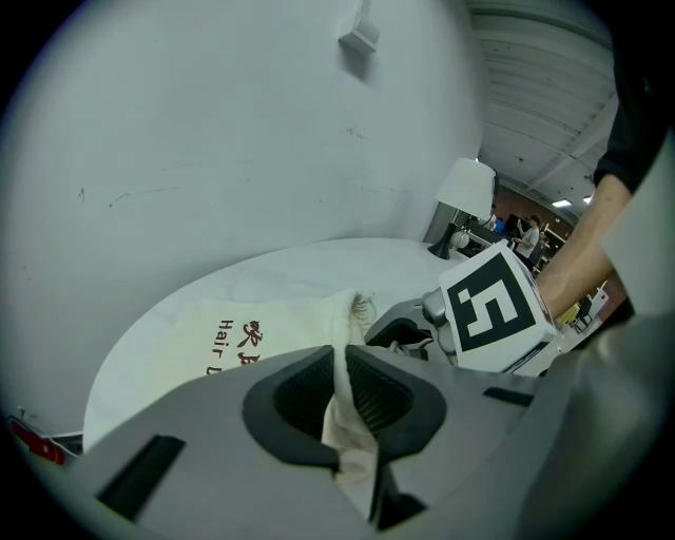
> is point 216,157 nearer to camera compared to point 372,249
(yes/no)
yes
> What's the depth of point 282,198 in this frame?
33 centimeters
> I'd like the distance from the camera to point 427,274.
43 centimeters
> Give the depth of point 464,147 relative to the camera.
84 centimeters
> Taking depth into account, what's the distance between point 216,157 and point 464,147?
154 centimeters
